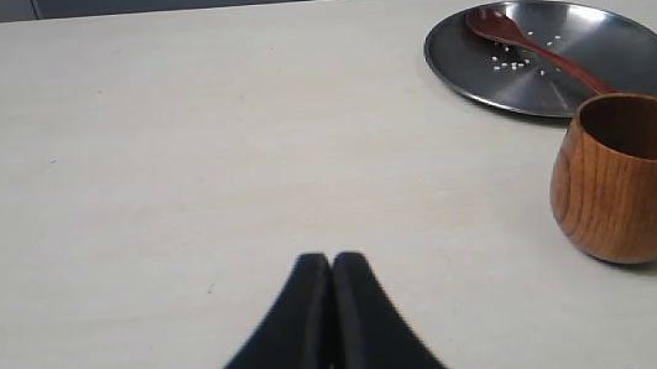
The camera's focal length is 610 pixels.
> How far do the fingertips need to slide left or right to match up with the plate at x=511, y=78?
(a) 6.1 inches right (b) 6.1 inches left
a
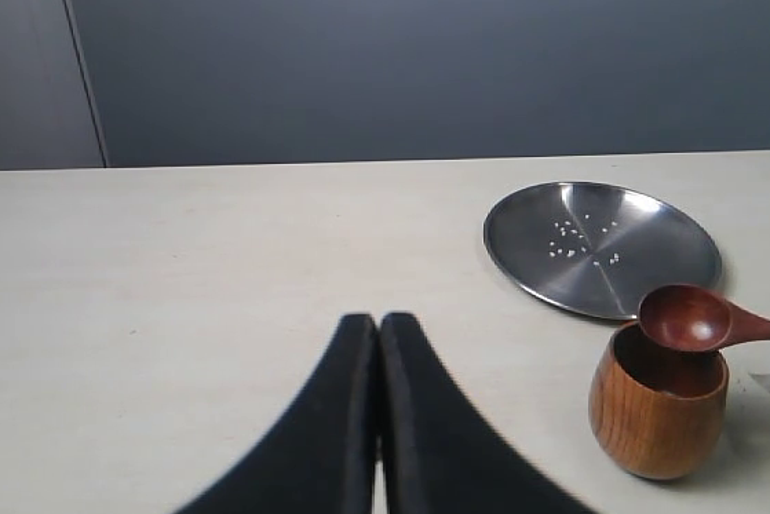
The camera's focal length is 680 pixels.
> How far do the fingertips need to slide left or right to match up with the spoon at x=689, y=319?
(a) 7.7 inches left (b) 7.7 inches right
b
